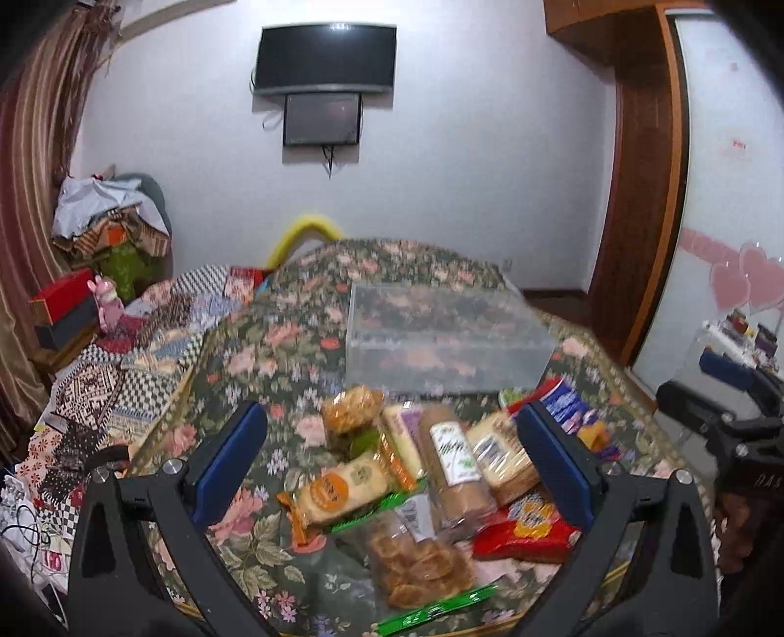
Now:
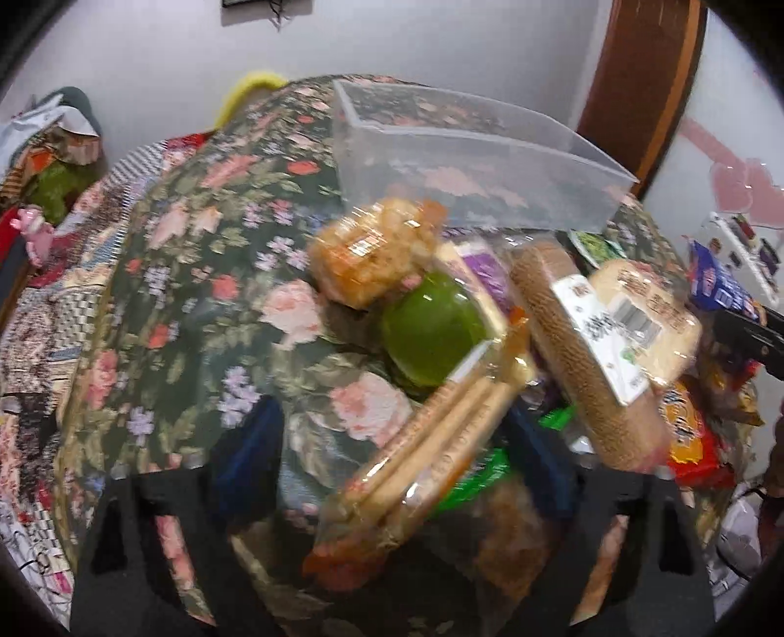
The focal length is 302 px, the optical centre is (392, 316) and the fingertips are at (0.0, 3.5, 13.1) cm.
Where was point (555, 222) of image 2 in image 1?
[494, 384]
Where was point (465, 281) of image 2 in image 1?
[395, 427]
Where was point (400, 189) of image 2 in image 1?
[386, 365]
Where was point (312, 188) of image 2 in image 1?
[334, 359]
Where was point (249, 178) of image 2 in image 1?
[295, 345]
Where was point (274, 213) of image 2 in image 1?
[309, 374]
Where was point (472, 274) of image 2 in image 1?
[403, 422]
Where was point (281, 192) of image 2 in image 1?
[314, 360]
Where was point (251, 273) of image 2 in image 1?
[292, 406]
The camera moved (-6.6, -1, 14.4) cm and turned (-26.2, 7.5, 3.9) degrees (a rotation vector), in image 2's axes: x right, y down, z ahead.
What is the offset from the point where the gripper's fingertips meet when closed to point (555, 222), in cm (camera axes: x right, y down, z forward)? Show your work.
Same point in image 1: (494, 384)
Lens distortion: too large to triangulate
Depth ~ 21.7 cm
Right of the camera ~ 13.6 cm
Down from the camera ~ -7.9 cm
Offset = (right, down, depth) - fingertips = (13.6, -7.9, 21.7) - (0.0, 3.5, 13.1) = (13.6, -11.4, 8.6) cm
Would the fingertips close on that exact spot? no
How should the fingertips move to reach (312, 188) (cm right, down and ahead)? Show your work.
Same point in image 1: (334, 359)
Lens distortion: too large to triangulate
Depth ~ 21.5 cm
Right of the camera ~ -6.3 cm
Down from the camera ~ -10.0 cm
Offset = (right, down, depth) - fingertips = (-6.3, -10.0, 21.5) - (0.0, 3.5, 13.1) = (-6.3, -13.5, 8.4) cm
Would the fingertips close on that exact spot? no
